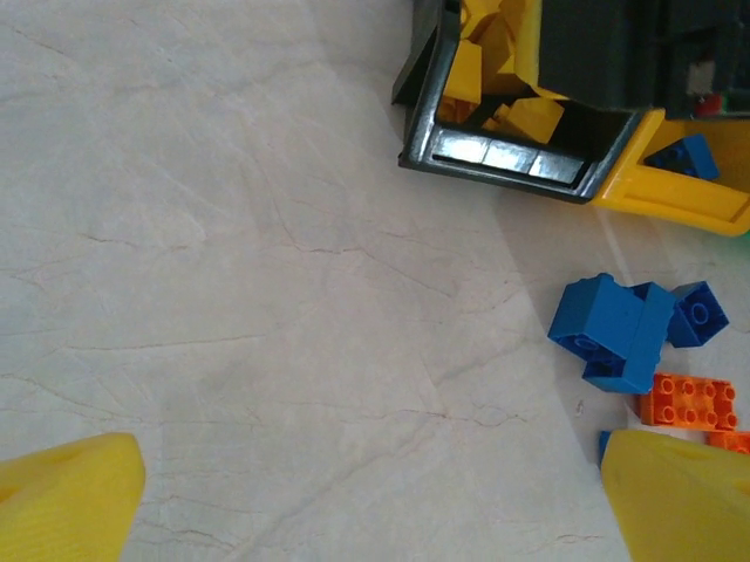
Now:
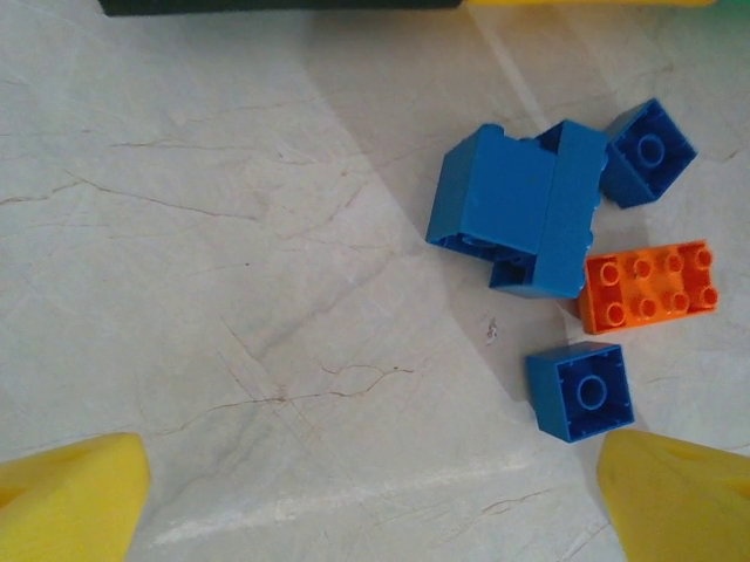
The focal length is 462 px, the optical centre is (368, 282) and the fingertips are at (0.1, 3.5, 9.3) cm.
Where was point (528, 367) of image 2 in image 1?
[600, 440]
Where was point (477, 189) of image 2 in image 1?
[596, 309]
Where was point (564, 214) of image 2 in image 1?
[645, 339]
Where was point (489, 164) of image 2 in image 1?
[604, 297]
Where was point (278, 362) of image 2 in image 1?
[447, 391]
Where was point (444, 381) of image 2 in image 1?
[545, 433]
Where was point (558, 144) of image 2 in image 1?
[646, 295]
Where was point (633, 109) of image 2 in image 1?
[689, 284]
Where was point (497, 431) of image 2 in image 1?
[574, 481]
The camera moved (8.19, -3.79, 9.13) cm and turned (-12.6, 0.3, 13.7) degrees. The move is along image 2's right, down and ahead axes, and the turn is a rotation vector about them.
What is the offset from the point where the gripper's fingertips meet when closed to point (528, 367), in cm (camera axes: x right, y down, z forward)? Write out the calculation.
Match in image 1: (600, 440)
Lens distortion: small
Corrected for the turn = (600, 440) rotated by (12.6, -0.3, -13.7) degrees = (607, 278)
Shift in y = 278 - 367 = -89 px
Pixels from centre = 278 - 282 = -4 px
Depth = (focal length · move down - pixels from centre · move ahead) / shift = (462 · (-3.79) - (-4) · 9.13) / (-89) = (-1750.98 - (-36.52)) / (-89) = -1714.46 / (-89) = 19.3 cm
Right of the camera = (x - centre x) · depth / focal length = (528 - 368) · 19.3 / 462 = 6.7 cm
Down from the camera = (y - centre y) · depth / focal length = (367 - 282) · 19.3 / 462 = 3.6 cm
From the fingertips = (right, down, depth) - fingertips = (6.7, 3.6, 19.3) - (0.1, 3.5, 9.3) = (6.6, 0.1, 10.0) cm
If I closed now, would that point be between the fingertips? no
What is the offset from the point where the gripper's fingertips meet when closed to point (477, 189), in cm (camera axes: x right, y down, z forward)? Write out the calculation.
Match in image 1: (596, 309)
Lens distortion: small
Corrected for the turn = (596, 309) rotated by (12.6, -0.3, -13.7) degrees = (586, 152)
Shift in x = 586 - 477 = 109 px
Pixels from centre = 586 - 368 = 218 px
Depth = (focal length · move right - pixels from centre · move ahead) / shift = (462 · 8.19 - 218 · 9.13) / 109 = (3783.78 - 1990.34) / 109 = 1793.44 / 109 = 16.5 cm
Right of the camera = (x - centre x) · depth / focal length = (477 - 368) · 16.5 / 462 = 3.9 cm
Down from the camera = (y - centre y) · depth / focal length = (189 - 282) · 16.5 / 462 = -3.3 cm
From the fingertips = (right, down, depth) - fingertips = (3.9, -3.3, 16.5) - (0.1, 3.5, 9.3) = (3.8, -6.8, 7.2) cm
If I closed now, would that point be between the fingertips? no
